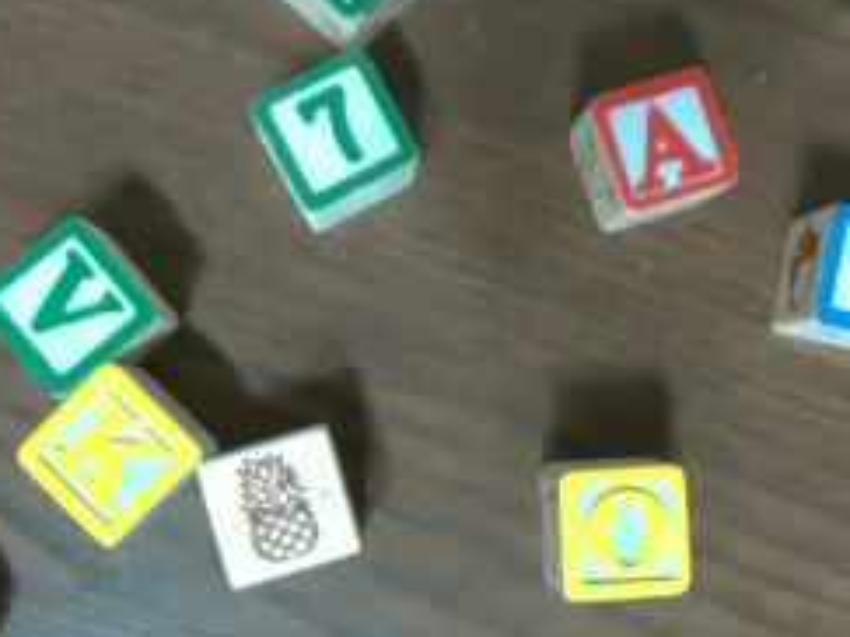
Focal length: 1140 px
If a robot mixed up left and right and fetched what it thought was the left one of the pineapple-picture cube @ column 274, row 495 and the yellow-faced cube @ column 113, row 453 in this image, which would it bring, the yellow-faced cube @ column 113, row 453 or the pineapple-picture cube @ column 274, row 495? The pineapple-picture cube
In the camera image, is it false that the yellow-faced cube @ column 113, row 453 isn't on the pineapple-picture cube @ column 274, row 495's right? No
